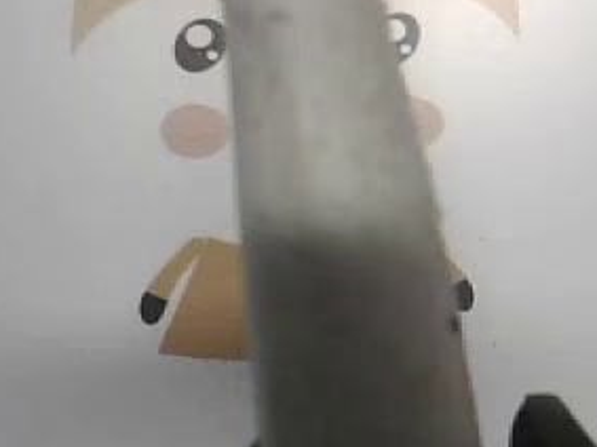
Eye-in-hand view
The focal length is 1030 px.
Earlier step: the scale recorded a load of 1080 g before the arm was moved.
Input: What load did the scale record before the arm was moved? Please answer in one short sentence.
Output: The scale recorded a load of 1080 g.
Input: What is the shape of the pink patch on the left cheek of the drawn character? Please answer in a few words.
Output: A rounded oval
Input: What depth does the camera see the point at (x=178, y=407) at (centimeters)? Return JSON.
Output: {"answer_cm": 22.2}
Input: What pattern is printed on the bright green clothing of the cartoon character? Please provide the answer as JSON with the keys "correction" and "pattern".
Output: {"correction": "The clothing of the character is tan-brown, not bright green.", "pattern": "none visible"}
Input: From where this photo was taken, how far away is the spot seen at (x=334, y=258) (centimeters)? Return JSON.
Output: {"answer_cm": 8.5}
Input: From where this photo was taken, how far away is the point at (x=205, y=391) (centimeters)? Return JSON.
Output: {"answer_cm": 22.2}
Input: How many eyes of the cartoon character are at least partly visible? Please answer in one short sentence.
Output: Two eyes are at least partly visible.
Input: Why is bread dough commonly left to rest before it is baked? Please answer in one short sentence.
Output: Resting allows the yeast to produce gas, which makes the dough rise.
